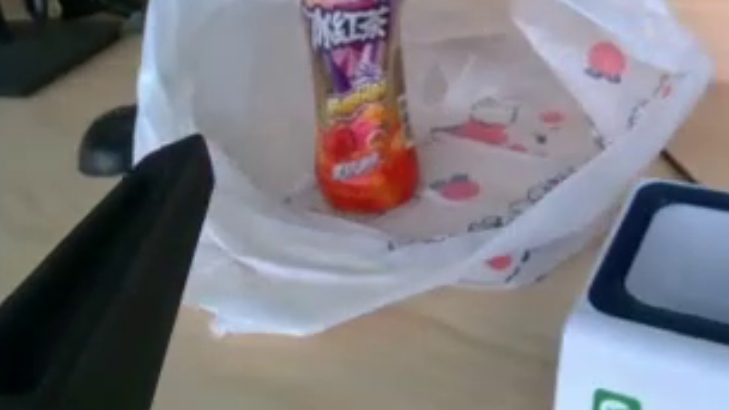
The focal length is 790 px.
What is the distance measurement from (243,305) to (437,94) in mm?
282

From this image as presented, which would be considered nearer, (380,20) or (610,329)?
(610,329)

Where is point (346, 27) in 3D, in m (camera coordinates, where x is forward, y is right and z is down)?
(0.436, -0.009, -0.097)

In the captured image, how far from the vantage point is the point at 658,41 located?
0.45 metres

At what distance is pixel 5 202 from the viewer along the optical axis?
0.58 m

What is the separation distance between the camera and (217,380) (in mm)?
391

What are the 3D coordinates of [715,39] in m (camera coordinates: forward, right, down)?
(0.608, 0.284, -0.134)

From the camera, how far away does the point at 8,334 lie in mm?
85

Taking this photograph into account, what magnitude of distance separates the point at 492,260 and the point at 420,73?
0.26 m

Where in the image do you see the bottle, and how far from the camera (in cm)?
(348,61), 44.9 cm

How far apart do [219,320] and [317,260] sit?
0.06 metres

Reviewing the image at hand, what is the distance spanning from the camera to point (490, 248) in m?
0.40

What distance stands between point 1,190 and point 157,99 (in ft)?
0.68

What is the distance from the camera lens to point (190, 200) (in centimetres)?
11.6

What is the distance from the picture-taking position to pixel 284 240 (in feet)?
1.46

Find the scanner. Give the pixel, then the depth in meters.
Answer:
(708, 346), 0.277 meters

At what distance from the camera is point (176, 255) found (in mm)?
110

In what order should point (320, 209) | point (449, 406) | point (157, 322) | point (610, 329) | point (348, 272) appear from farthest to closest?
1. point (320, 209)
2. point (348, 272)
3. point (449, 406)
4. point (610, 329)
5. point (157, 322)

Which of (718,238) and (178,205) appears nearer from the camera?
(178,205)

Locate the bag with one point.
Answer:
(516, 44)
